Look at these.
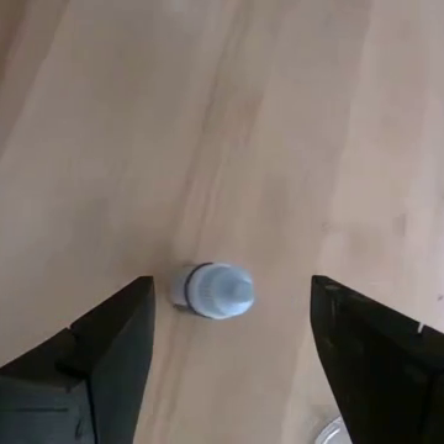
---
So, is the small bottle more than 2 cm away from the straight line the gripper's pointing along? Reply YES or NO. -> NO
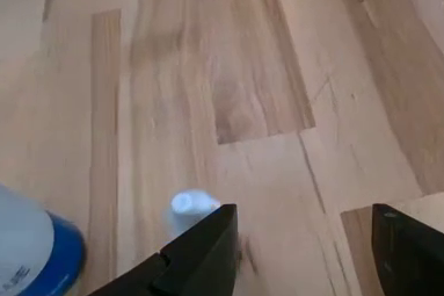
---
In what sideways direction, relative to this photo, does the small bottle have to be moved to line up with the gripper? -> right
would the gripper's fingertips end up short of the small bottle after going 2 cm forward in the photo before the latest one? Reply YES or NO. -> NO
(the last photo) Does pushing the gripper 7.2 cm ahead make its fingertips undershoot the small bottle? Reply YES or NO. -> NO
